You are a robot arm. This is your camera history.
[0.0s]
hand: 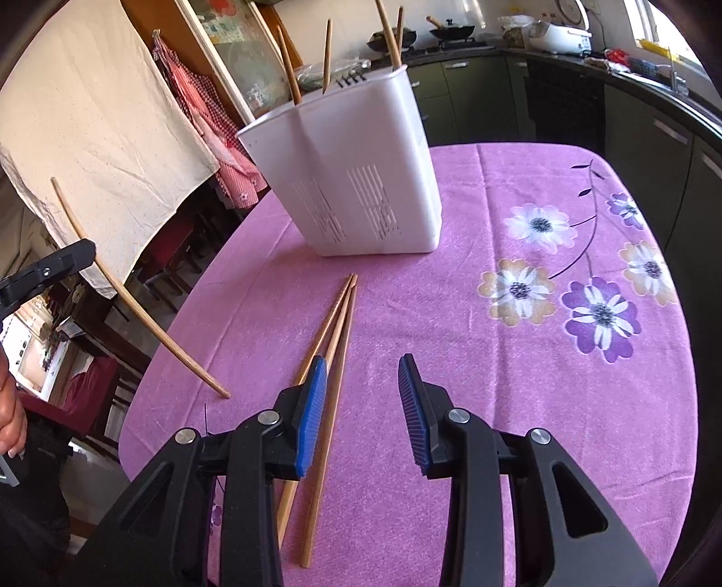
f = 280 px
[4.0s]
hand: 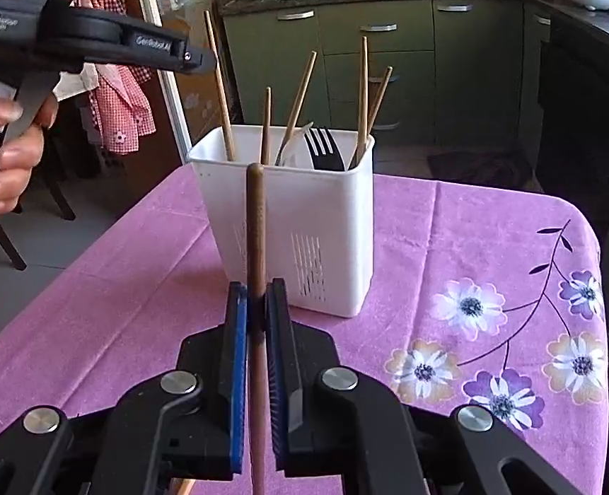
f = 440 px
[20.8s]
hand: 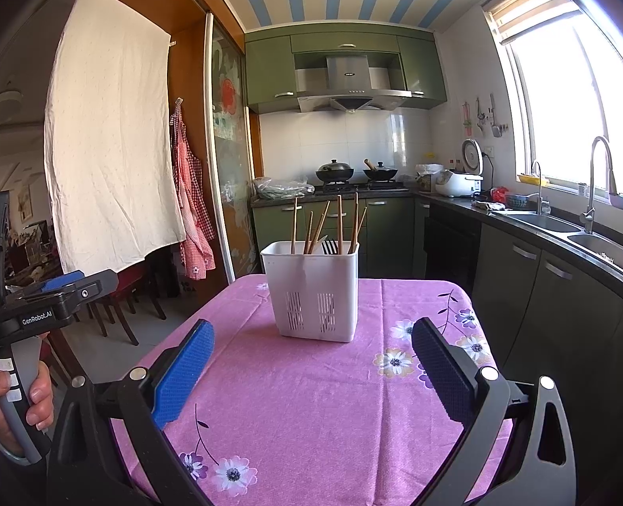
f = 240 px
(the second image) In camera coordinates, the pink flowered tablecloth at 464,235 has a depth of 0.465 metres.
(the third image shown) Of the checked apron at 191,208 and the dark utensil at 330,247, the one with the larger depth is the checked apron.
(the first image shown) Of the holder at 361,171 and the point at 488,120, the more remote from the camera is the point at 488,120.
